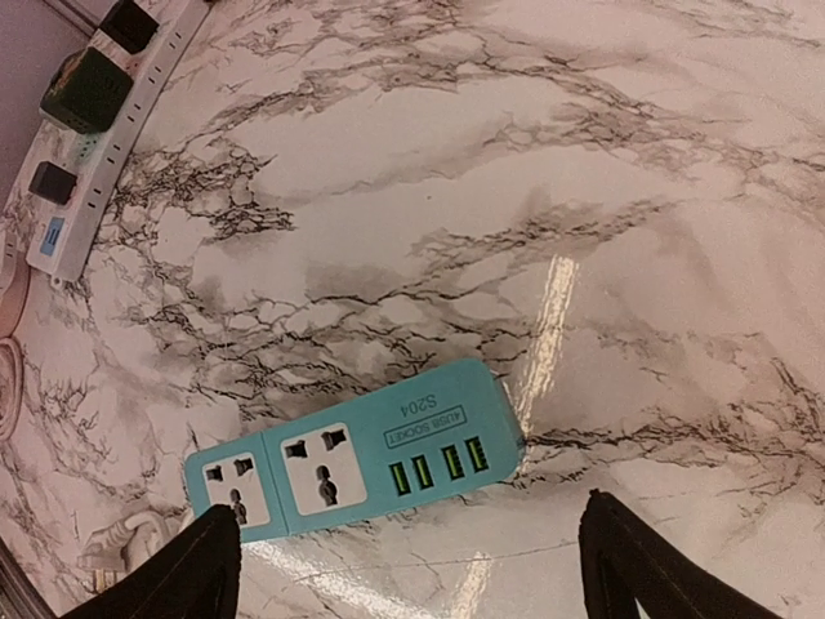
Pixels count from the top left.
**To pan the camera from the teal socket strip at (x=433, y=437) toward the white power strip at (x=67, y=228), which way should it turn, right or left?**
Left.

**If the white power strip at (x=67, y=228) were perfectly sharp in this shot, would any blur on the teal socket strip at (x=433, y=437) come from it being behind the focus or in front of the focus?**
In front of the focus.

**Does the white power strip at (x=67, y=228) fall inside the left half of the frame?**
Yes.

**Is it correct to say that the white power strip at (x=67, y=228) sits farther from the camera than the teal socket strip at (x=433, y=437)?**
Yes.

